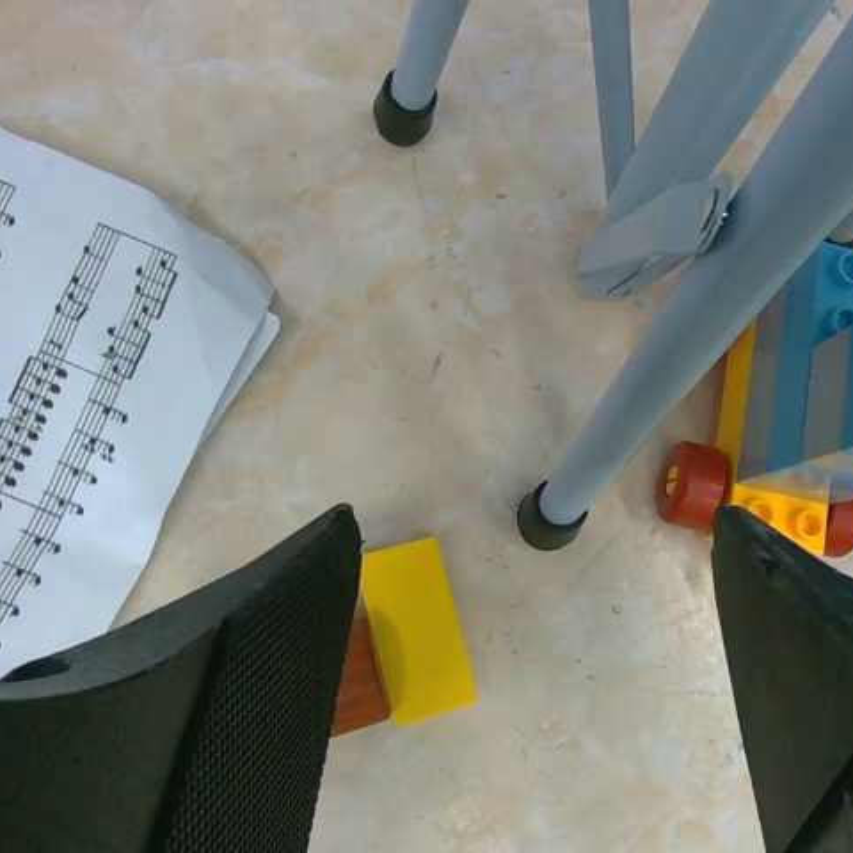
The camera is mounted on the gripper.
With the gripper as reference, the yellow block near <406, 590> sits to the left.
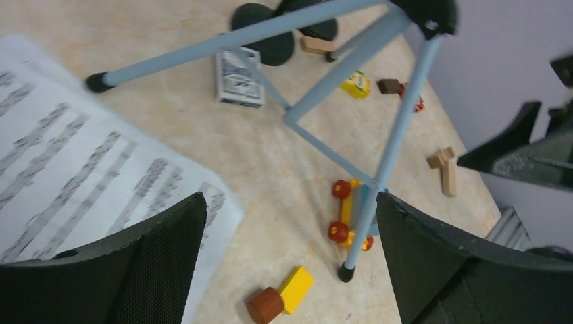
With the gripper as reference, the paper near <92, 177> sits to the left.
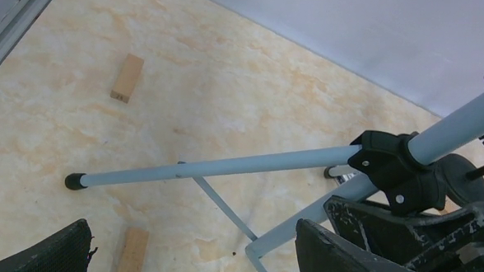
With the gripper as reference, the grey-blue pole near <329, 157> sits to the right.
